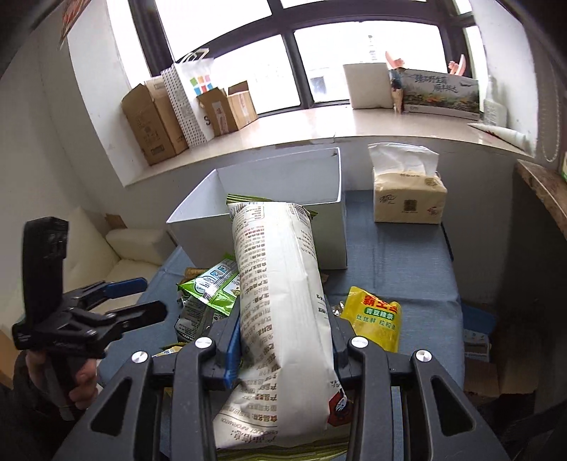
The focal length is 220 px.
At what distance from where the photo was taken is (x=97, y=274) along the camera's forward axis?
968mm

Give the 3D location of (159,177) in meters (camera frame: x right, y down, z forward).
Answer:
(-0.431, -0.245, 0.674)

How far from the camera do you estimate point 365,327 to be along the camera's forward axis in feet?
0.730

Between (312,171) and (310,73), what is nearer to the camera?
(312,171)

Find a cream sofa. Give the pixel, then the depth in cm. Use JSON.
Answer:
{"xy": [117, 252], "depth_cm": 110.9}

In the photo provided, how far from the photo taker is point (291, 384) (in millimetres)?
62

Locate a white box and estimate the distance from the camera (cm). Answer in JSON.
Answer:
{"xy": [369, 85], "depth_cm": 55.8}

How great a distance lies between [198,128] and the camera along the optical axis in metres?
0.774

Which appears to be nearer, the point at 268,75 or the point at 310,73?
the point at 310,73

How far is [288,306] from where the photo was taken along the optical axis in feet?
0.272

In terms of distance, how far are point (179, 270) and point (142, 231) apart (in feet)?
2.340

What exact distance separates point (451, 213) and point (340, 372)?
1.805 ft

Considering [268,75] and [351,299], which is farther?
[268,75]

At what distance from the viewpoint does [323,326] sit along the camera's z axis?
80 millimetres

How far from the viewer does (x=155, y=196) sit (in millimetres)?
757

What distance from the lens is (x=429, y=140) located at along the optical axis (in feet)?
1.108

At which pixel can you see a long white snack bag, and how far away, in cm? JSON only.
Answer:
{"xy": [280, 301], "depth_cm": 8.4}

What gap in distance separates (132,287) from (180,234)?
0.151 m

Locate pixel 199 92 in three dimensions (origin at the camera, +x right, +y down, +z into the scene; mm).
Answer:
(-348, -670, 732)

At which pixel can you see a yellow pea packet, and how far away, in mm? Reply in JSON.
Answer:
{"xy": [376, 319], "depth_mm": 225}

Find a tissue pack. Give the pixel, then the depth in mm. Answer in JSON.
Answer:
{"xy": [408, 199], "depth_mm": 318}

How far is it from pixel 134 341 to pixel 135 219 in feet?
2.774
